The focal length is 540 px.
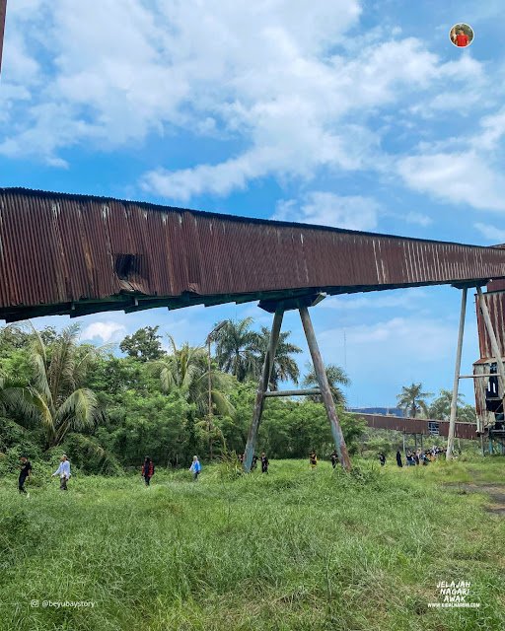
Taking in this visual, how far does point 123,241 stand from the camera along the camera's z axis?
9.65 m

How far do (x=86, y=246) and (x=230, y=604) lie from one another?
6.19 m

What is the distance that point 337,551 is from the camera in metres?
5.91

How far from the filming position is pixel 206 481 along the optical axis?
1435 centimetres

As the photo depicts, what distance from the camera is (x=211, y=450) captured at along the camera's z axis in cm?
2459

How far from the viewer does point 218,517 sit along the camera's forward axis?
822cm

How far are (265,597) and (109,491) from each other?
10643mm

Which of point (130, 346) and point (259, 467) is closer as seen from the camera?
point (259, 467)

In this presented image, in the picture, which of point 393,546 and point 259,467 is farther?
point 259,467

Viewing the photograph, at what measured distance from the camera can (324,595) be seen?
16.0ft

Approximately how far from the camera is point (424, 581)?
17.2 ft

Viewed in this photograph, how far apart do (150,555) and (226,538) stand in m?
1.21

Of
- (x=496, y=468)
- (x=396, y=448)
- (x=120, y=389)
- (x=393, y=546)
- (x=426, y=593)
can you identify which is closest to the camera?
(x=426, y=593)

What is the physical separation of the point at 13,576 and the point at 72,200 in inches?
226

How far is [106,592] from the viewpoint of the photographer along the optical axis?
511cm

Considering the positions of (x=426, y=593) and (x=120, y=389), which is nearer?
(x=426, y=593)

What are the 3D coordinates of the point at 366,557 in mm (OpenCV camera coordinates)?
(1189, 2527, 5656)

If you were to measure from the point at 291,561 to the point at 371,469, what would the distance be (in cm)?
719

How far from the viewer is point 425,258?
50.9 ft

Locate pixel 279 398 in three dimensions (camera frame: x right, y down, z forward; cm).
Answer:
(160, 490, 3189)

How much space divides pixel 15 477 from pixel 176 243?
456 inches

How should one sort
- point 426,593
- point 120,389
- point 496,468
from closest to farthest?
point 426,593 → point 496,468 → point 120,389

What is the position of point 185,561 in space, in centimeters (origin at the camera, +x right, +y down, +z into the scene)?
(-71, 263, 580)
